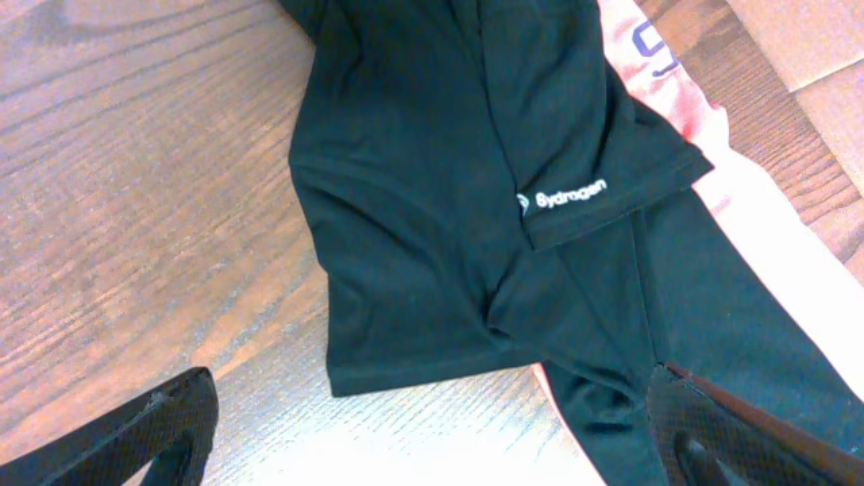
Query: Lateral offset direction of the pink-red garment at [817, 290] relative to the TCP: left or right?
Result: right
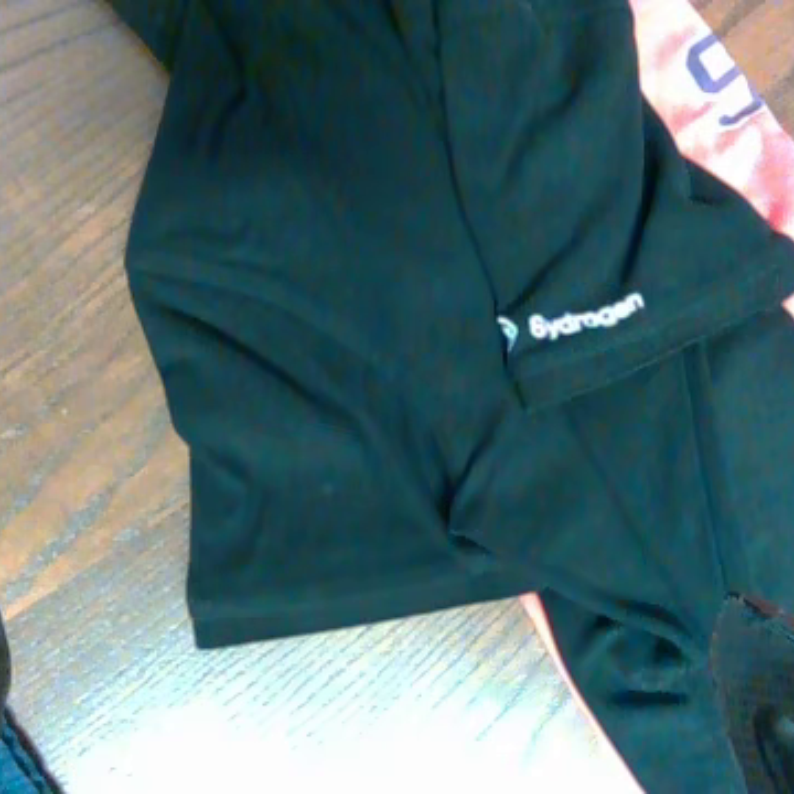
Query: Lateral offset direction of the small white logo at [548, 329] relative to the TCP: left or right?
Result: right
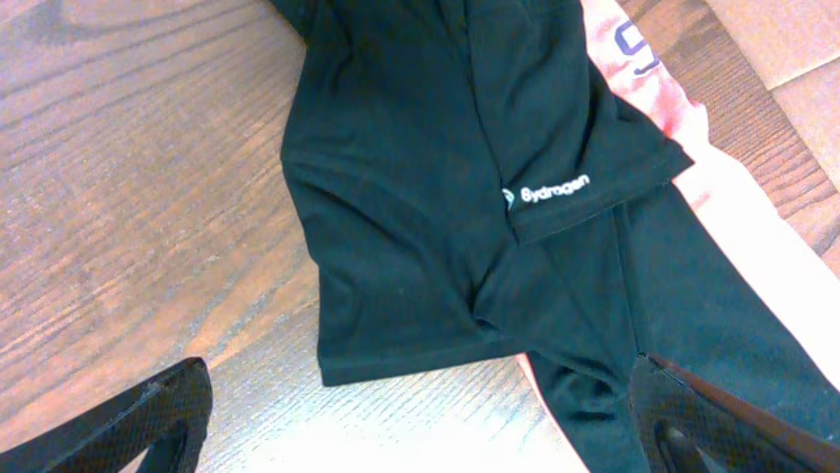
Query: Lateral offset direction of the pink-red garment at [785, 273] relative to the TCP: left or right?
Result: right
